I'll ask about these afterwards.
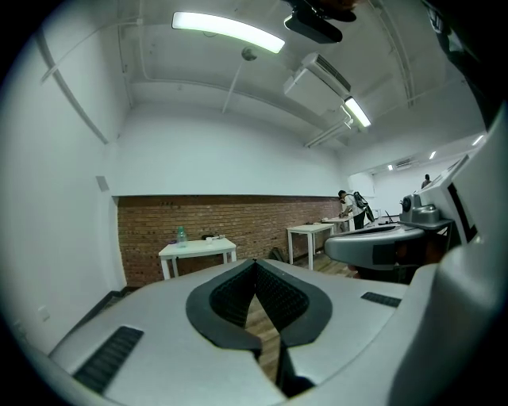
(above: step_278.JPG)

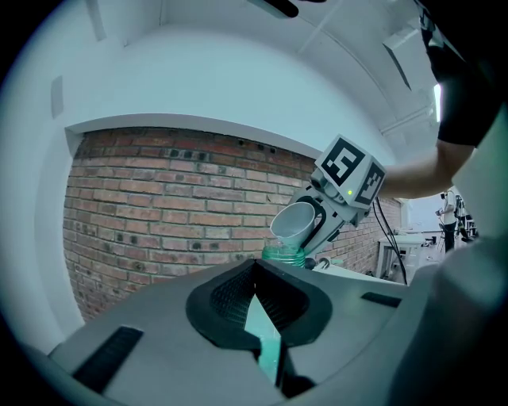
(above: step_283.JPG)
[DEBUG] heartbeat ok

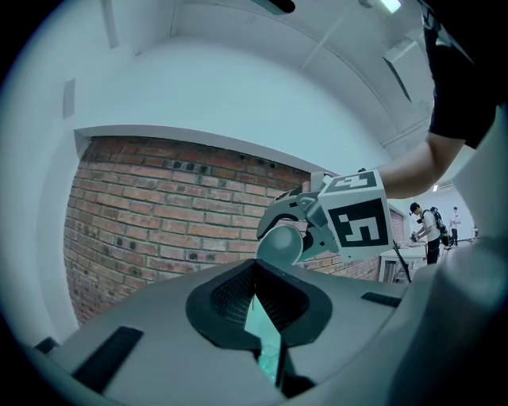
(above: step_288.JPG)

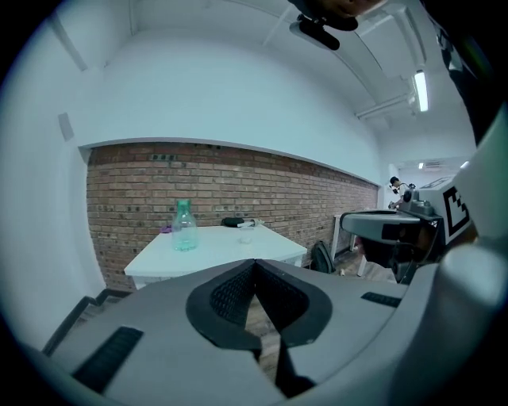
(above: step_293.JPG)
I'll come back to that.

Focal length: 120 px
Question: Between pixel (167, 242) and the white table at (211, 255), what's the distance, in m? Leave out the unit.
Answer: 0.30

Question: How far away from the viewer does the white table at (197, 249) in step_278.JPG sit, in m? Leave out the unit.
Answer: 1.15

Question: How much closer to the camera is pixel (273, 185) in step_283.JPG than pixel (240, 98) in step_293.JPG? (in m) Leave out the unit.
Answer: 0.21

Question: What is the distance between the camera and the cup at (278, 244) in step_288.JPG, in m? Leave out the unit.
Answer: 0.18

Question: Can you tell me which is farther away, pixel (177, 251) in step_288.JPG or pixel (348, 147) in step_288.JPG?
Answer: pixel (348, 147) in step_288.JPG

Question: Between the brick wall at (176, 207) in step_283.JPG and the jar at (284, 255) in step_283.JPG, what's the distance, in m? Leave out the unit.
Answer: 0.49

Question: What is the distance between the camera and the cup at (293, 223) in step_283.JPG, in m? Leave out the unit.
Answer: 0.22

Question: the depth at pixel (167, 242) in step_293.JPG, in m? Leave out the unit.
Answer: 0.57

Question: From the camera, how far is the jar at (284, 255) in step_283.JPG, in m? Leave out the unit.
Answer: 0.16

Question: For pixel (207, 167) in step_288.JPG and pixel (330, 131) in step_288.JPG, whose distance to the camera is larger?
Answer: pixel (330, 131) in step_288.JPG

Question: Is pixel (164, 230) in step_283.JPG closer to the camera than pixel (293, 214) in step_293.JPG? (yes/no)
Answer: Yes

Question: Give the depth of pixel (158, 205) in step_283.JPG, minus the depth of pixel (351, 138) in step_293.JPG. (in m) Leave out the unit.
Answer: -1.18

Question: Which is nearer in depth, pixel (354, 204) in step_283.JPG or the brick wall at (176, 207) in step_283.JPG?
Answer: pixel (354, 204) in step_283.JPG

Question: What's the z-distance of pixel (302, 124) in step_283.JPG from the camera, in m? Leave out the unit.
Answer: 0.59

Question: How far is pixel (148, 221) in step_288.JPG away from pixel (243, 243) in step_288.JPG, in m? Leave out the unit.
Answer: 0.45

